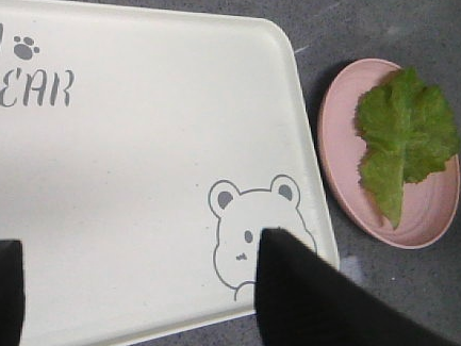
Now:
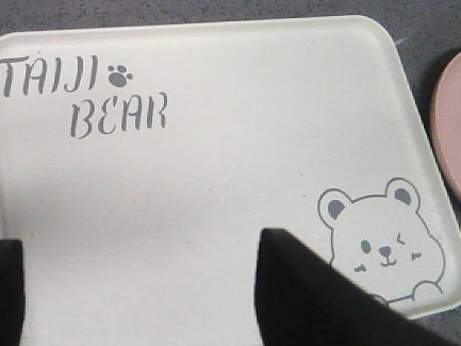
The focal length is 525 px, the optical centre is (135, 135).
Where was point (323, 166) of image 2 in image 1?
[217, 158]
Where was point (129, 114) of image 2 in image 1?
[32, 88]
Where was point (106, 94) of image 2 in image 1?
[10, 65]
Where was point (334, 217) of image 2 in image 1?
[223, 207]
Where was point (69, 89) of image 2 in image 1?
out of view
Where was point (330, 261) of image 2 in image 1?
[215, 248]
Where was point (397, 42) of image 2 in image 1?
[296, 50]
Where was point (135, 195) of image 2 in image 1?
[31, 172]
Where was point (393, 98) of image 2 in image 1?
[287, 100]
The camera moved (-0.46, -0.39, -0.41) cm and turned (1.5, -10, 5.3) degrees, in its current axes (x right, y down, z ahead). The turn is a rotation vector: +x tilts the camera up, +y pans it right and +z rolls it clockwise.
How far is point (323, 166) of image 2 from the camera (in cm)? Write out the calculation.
Match in image 1: (217, 158)
Lens distortion: small
Without the rotation = (217, 158) rotated by (-1.5, 10, -5.3) degrees = (317, 161)
Shift in x = 317 - 323 = -6 px, too small to triangulate
Depth by eye ≈ 44.0 cm
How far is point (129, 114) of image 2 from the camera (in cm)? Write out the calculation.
Match in image 1: (32, 88)
Lens distortion: small
Without the rotation = (32, 88) rotated by (-1.5, 10, -5.3) degrees = (122, 108)
Shift in x = 122 - 129 = -7 px, too small to triangulate
Depth by eye ≈ 40.6 cm
